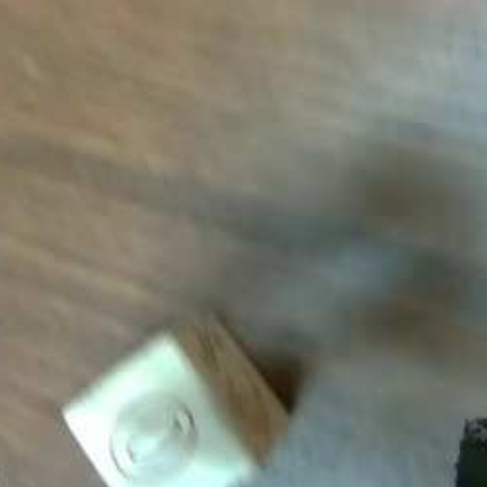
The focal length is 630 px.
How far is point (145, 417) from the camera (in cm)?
12.0
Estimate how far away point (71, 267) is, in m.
0.160
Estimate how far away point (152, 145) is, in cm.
15.3
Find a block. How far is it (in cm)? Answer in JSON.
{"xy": [176, 421], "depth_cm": 11.8}
